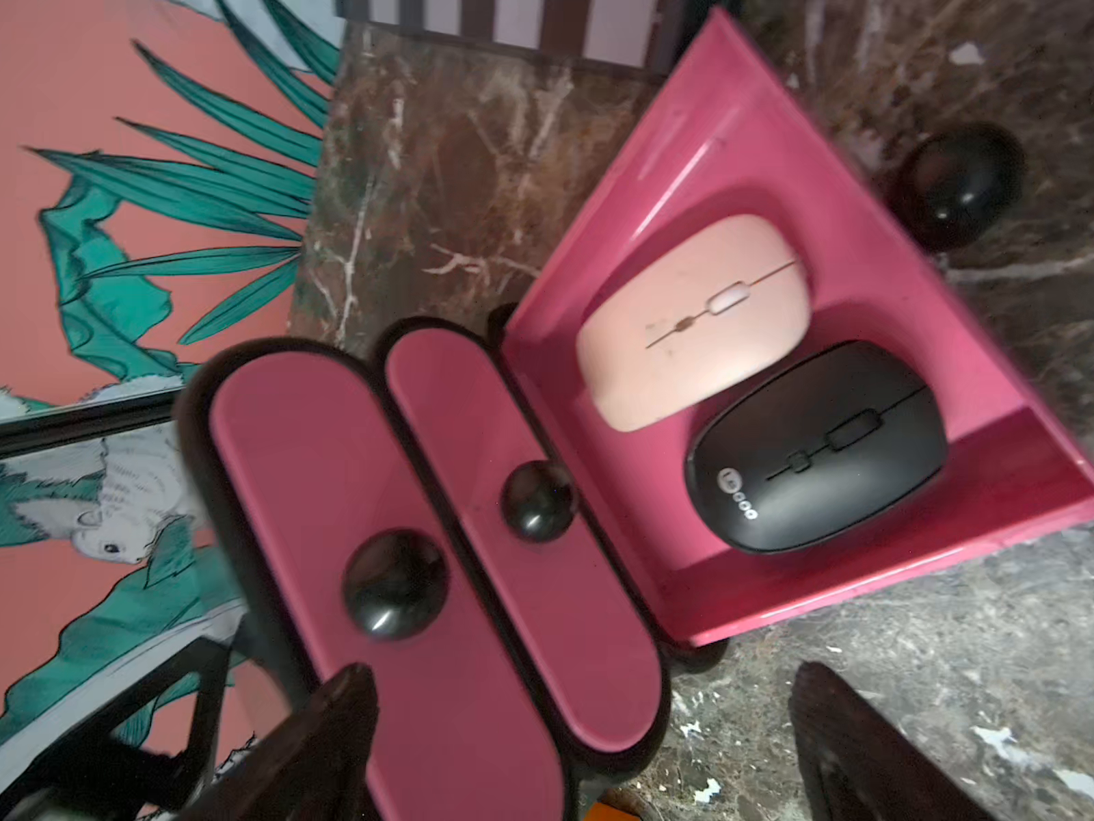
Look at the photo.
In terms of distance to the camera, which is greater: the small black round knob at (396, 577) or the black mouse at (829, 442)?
black mouse

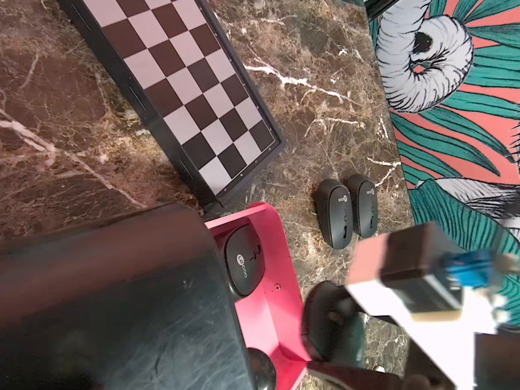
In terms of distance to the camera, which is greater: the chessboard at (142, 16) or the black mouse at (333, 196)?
black mouse

